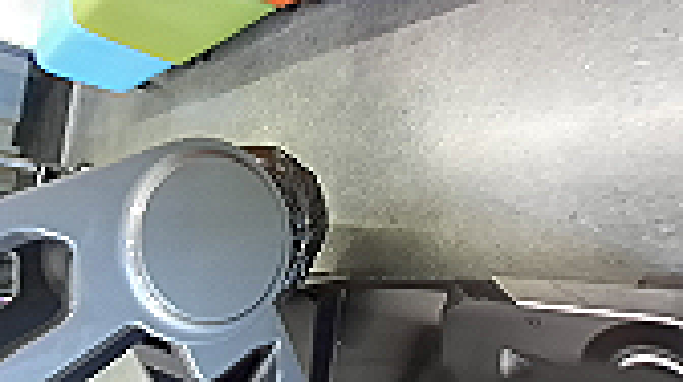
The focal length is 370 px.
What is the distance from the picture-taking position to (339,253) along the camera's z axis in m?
0.834

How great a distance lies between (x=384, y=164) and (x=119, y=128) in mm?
1830

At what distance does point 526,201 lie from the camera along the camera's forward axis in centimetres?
60.1

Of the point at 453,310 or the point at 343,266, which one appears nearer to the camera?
the point at 453,310

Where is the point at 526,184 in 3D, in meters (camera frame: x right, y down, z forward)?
(0.308, -0.011, 0.606)

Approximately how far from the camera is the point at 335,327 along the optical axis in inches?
20.75

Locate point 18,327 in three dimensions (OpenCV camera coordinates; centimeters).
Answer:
(-21.6, 9.1, 24.5)

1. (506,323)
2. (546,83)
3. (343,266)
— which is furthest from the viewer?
(343,266)

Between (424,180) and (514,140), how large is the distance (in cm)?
17.6

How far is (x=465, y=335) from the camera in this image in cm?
37.0

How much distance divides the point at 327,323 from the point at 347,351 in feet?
0.155

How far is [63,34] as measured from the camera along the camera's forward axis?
47.38 inches

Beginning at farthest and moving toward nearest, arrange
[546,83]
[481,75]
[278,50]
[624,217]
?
[278,50]
[481,75]
[546,83]
[624,217]

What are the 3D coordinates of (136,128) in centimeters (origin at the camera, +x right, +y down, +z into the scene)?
(-102.9, -32.1, 185.0)

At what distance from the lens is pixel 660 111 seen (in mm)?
506

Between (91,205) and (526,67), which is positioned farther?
(526,67)

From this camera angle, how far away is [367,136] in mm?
831

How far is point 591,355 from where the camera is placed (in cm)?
29.7

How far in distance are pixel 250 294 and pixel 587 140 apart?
0.542 meters

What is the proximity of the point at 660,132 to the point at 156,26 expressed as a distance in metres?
1.206

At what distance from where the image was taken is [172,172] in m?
0.279

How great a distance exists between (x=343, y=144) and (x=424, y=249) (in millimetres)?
323

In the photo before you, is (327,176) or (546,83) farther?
(327,176)
